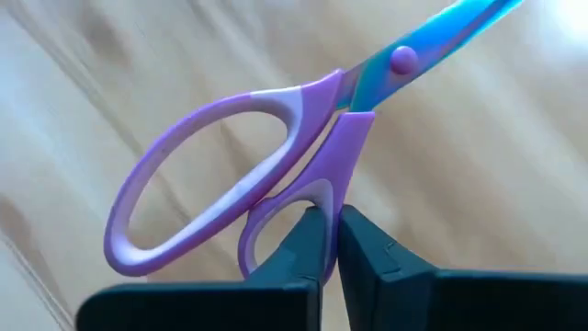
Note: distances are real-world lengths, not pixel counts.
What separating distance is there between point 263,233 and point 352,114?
0.320 ft

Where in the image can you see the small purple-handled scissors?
(275, 157)

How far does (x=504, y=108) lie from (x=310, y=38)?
12.4cm

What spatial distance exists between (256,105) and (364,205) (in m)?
0.093

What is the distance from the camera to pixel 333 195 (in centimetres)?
10.0

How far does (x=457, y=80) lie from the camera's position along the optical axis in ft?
0.588

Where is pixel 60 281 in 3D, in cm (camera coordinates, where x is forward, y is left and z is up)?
(16.4, 13.3, -6.4)

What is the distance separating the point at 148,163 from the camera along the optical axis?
0.108 meters

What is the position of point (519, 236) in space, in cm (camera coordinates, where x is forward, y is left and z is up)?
(16.7, -12.4, -4.0)

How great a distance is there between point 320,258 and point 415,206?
120mm

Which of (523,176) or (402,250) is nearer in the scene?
(402,250)

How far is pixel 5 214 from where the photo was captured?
16.8 centimetres

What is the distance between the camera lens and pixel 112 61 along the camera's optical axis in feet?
0.592

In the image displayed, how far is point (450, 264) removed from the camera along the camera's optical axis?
16.5cm

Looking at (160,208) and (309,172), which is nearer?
(309,172)

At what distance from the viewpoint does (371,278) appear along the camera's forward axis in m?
0.062

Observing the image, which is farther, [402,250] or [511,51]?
[511,51]

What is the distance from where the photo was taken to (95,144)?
17.4 centimetres
